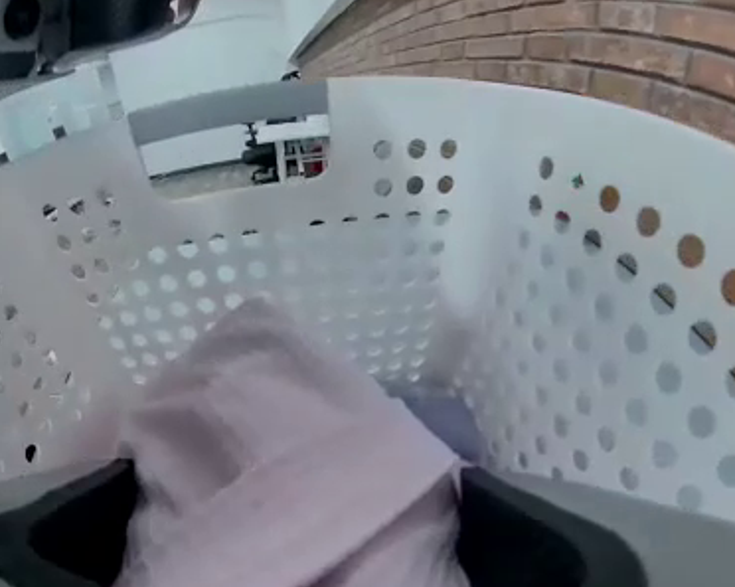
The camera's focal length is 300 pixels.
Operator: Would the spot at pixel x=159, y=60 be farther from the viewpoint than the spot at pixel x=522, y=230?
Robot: Yep
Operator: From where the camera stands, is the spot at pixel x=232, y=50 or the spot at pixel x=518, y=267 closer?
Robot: The spot at pixel x=518, y=267
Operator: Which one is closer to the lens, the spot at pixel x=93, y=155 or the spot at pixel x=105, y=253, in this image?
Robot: The spot at pixel x=93, y=155
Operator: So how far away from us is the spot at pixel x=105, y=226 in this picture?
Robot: 9.8 centimetres
